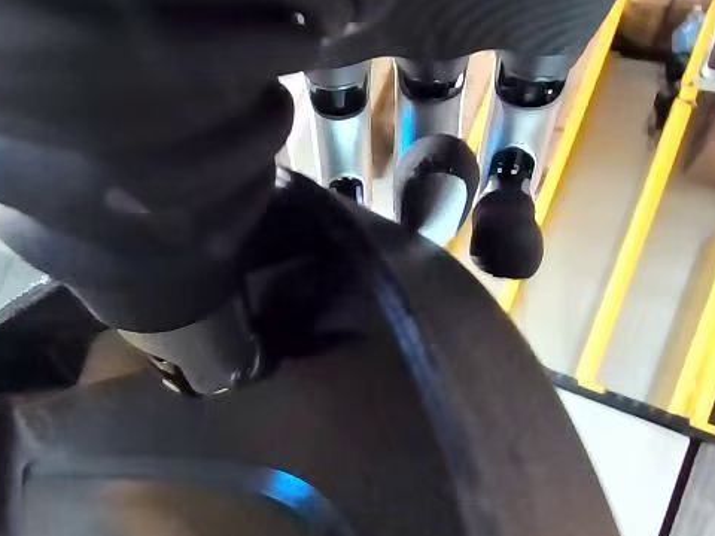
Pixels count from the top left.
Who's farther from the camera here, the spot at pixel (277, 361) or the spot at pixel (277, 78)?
The spot at pixel (277, 361) is the farther one.
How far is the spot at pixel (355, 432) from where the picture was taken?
Roughly 3.1 inches from the viewpoint.
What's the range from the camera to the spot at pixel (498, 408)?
Approximately 2.7 inches.
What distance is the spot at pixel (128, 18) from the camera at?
Close to 1.6 inches.
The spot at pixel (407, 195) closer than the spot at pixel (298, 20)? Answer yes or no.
no
